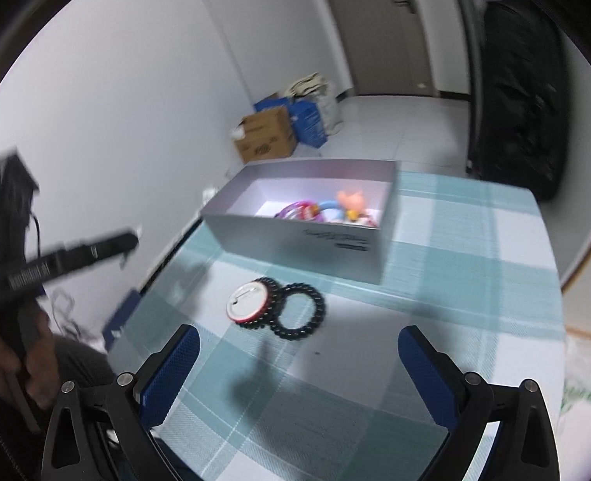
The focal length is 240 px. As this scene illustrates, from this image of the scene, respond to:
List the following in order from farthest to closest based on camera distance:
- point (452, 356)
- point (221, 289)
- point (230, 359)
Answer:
1. point (221, 289)
2. point (230, 359)
3. point (452, 356)

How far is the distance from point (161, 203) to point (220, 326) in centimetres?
92.0

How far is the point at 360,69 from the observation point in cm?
189.6

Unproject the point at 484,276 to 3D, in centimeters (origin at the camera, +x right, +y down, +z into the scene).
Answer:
(15.7, 2.7, 15.2)

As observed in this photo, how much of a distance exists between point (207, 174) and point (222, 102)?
0.391m

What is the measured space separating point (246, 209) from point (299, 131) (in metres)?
1.061

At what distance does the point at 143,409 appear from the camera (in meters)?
0.049

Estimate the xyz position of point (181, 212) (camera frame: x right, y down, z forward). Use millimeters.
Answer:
(-527, -135, 1020)

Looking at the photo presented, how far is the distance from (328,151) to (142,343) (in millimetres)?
1327

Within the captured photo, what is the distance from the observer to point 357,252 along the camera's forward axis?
168mm

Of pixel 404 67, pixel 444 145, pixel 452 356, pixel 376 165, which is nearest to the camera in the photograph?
pixel 452 356

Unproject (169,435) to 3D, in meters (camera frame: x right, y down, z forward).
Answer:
(-0.108, 0.160, 0.130)

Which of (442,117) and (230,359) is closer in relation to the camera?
(230,359)

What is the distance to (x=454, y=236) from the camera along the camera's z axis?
19.1cm

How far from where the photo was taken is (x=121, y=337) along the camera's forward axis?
0.228 meters

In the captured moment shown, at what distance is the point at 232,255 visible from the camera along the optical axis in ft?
0.879

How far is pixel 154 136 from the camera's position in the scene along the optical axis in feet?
2.687

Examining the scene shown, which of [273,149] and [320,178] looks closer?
[320,178]

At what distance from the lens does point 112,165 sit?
697 millimetres

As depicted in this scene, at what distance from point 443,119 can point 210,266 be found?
1802mm

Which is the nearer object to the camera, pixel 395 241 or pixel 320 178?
pixel 395 241

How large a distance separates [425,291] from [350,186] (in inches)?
5.15

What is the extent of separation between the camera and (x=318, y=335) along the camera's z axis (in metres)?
0.171
